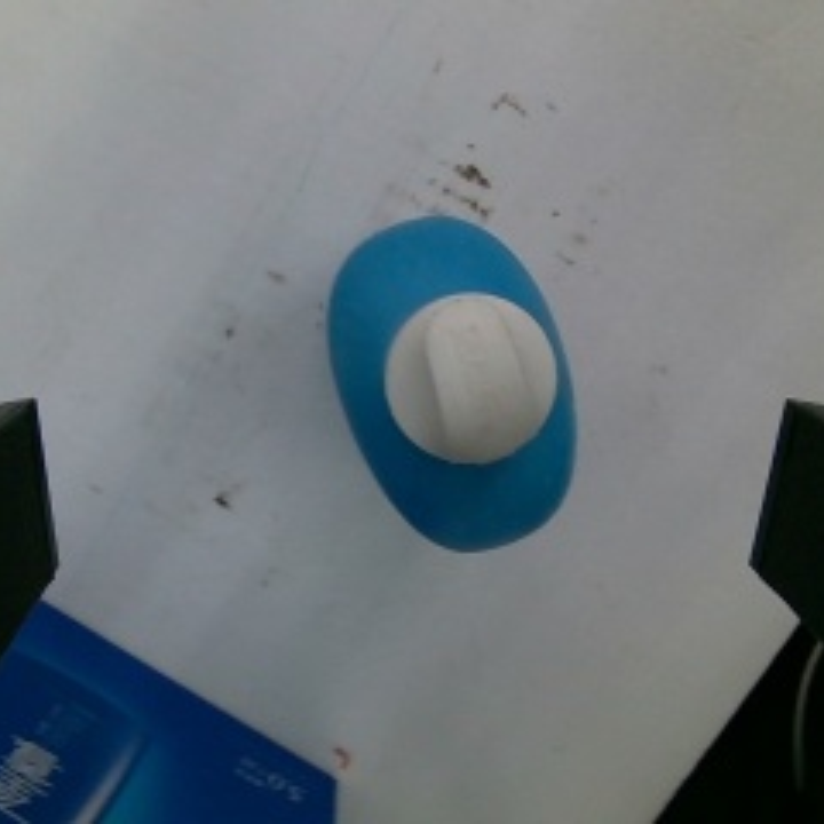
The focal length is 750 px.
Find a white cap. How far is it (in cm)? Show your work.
Pixel: (472, 358)
Edges: (386, 377), (554, 377)
Size in the image = 554 - 386 = 168 px
True size ≈ 3.1 cm
Depth = focal length × true size / size in the image = 750 × 3.1 / 168 = 13.8 cm
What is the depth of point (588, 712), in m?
0.345
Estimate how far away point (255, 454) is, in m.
0.332
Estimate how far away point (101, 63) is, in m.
0.314
